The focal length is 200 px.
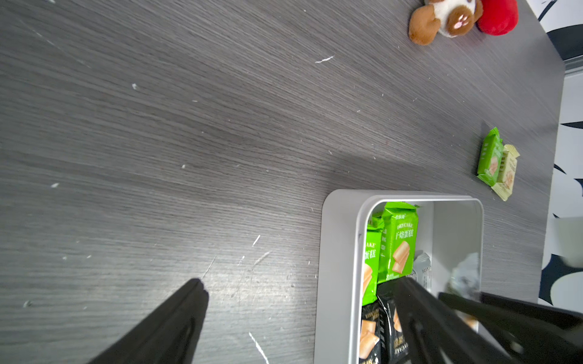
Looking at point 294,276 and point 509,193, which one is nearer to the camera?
point 294,276

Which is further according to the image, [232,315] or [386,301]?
[386,301]

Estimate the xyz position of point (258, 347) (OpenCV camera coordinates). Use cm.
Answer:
(-3.2, 14.2, 18.0)

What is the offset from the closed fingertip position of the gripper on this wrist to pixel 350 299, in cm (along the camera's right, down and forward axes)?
(4.5, 4.1, 6.7)

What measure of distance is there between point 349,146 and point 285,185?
8.4 cm

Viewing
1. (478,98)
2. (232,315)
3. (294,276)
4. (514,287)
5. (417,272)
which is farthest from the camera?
(514,287)

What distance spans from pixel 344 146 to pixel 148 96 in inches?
6.82

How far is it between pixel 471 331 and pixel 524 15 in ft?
2.11

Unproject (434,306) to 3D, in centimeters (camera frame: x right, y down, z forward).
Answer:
(5.1, 4.4, 7.4)

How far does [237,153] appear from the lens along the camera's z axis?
0.553 feet

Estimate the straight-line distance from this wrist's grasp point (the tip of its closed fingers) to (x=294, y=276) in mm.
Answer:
106

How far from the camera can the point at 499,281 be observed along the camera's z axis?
38.7 centimetres

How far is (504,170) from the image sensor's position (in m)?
0.35

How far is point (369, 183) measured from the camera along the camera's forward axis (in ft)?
0.77

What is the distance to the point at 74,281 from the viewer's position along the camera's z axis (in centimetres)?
12.7

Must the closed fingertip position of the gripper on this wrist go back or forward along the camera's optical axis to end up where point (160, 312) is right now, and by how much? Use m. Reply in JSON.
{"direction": "back", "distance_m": 0.023}

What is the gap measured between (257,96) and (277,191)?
0.263 feet

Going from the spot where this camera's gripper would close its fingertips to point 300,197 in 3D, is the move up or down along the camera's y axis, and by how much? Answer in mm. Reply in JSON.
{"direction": "up", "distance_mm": 32}

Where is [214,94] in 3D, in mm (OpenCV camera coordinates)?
(-63, -61, 160)

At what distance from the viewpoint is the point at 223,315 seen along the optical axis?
0.546ft

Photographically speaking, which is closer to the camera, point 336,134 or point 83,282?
point 83,282

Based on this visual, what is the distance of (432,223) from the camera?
28.5 cm

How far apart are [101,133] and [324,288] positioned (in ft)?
0.69

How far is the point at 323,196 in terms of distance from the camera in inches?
8.13

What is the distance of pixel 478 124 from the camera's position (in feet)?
1.11

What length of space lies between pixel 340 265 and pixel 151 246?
147mm

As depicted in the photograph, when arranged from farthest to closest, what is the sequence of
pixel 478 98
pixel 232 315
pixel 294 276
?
pixel 478 98
pixel 294 276
pixel 232 315
